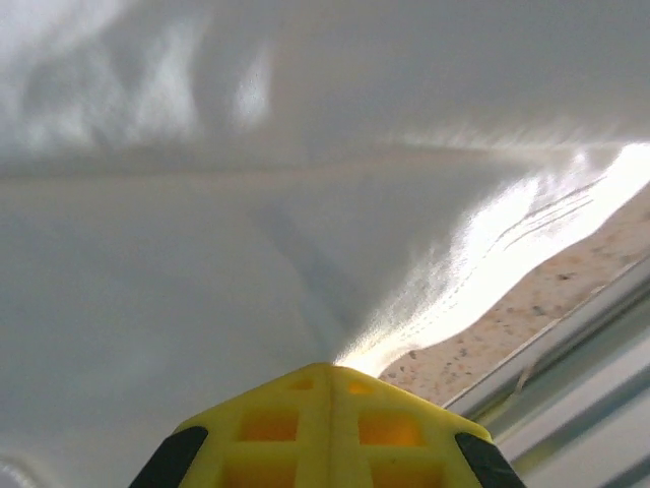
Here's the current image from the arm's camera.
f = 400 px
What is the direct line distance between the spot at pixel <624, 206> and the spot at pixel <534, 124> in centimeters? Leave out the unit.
4.0
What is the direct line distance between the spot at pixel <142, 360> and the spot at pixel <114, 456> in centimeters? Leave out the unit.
3.6
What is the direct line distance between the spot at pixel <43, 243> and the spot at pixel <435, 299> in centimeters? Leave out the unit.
12.9
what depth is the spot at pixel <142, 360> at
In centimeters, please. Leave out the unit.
13.3
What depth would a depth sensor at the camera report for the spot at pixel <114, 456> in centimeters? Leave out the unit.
13.6
